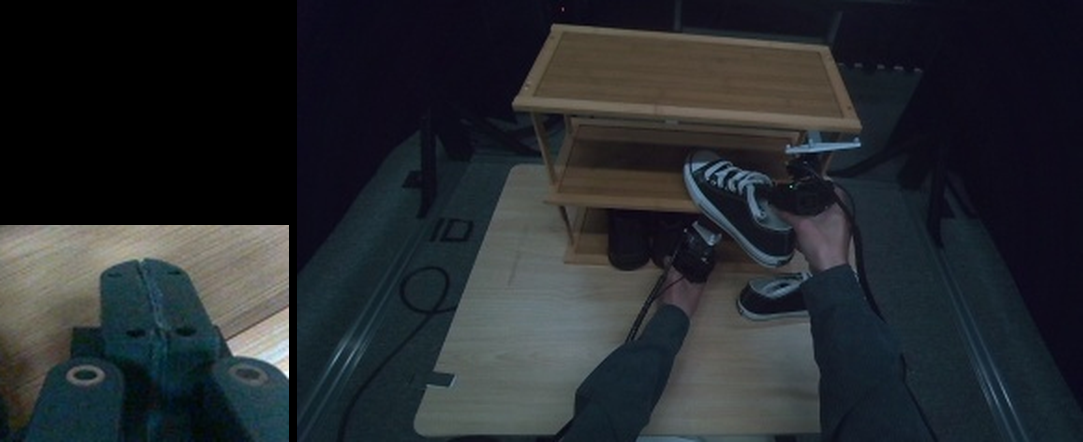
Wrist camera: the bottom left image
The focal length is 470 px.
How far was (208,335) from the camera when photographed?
3.08 inches

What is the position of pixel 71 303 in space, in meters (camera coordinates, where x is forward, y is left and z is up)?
(0.118, 0.019, 0.008)

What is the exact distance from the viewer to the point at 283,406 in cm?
6.7

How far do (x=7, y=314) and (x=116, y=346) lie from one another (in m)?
0.050

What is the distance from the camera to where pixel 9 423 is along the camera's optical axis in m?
0.090

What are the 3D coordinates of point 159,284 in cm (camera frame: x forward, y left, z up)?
(9.0, -0.3, 1.0)

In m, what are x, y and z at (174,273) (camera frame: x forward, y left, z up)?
(0.094, -0.006, 0.012)

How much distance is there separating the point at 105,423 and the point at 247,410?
1.9cm

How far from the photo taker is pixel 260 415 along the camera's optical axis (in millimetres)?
66

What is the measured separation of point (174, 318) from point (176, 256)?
0.159 feet

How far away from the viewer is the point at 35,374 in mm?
106

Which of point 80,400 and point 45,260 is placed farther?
point 45,260

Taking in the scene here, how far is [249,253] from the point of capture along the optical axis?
5.03 inches

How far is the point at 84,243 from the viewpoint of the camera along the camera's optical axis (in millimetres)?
126

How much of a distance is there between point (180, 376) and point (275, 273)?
0.060 meters

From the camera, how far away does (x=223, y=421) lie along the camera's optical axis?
0.069m

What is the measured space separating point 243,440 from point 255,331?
0.189 feet

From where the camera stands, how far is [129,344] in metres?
0.077
